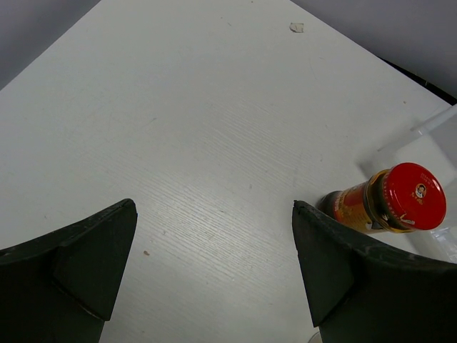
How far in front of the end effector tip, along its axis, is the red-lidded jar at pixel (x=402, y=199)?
about 2.5 in
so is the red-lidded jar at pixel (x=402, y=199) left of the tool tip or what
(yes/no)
no
